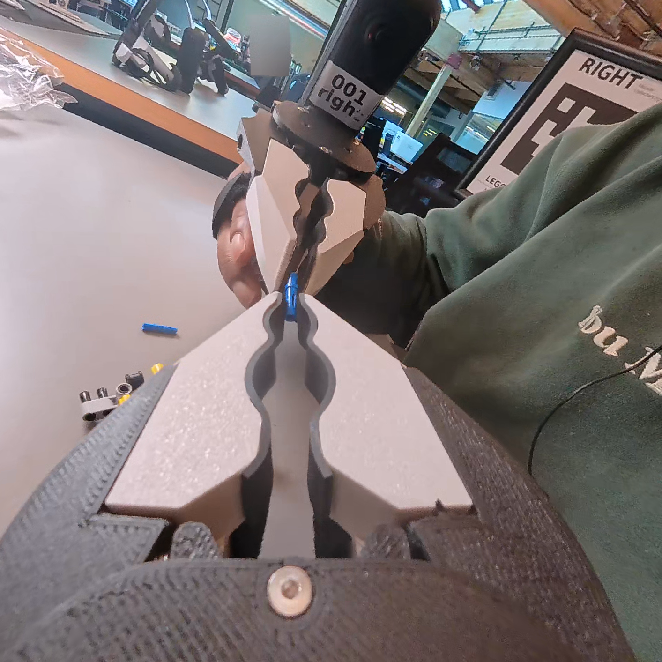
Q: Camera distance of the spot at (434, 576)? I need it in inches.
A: Around 2.1in.
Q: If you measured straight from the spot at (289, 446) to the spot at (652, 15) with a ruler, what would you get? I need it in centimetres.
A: Close to 645.4cm.
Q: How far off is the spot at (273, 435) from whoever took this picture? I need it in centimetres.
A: I'd say 23.9cm.
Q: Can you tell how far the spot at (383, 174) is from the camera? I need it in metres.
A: The depth is 3.495m.
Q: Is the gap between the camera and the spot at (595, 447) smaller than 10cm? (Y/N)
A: N
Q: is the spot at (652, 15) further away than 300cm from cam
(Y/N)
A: Y
